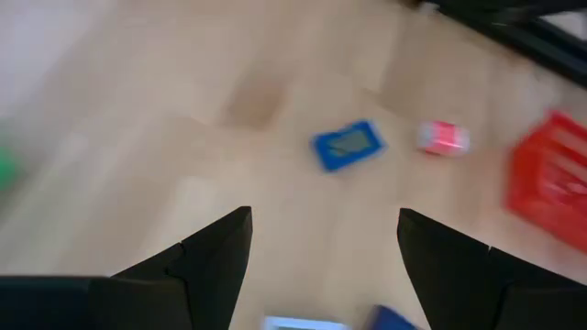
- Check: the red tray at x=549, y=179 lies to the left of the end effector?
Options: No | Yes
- No
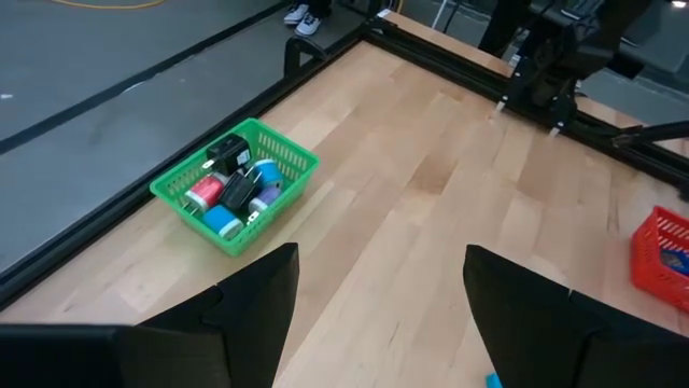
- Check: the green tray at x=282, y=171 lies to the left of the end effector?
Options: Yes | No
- Yes
